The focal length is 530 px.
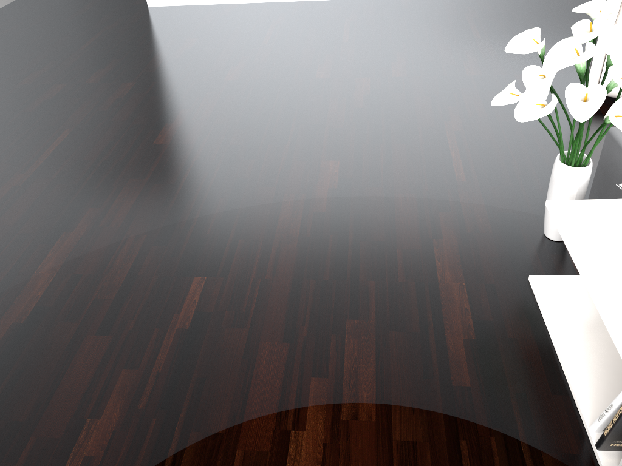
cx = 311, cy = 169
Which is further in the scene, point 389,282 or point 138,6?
point 138,6

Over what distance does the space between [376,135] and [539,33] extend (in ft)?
3.53

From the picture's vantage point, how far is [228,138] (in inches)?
100

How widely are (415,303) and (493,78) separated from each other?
1686 millimetres

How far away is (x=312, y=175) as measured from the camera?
7.36 ft

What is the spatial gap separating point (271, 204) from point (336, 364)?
30.4 inches

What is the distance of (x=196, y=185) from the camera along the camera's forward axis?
224 cm

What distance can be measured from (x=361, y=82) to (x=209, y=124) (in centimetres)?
88

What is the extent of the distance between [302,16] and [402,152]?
79.2 inches

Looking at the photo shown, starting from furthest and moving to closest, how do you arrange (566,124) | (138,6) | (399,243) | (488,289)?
1. (138,6)
2. (566,124)
3. (399,243)
4. (488,289)

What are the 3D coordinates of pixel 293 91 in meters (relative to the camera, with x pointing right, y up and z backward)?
(-0.09, 0.43, -2.93)

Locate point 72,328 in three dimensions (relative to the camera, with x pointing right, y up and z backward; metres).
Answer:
(-0.73, -0.49, -1.64)

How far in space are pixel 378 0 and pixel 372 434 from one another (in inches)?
137

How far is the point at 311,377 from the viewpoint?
1.45 m

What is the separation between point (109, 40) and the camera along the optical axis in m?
3.82

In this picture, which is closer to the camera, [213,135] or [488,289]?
[488,289]

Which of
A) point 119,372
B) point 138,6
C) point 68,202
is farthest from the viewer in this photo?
point 138,6

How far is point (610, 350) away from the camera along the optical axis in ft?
4.71

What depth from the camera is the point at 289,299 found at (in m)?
1.68

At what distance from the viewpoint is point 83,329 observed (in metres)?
1.64

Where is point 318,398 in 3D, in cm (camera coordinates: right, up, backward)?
(2, -60, -139)

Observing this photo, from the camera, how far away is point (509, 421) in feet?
4.30

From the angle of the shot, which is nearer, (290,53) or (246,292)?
(246,292)
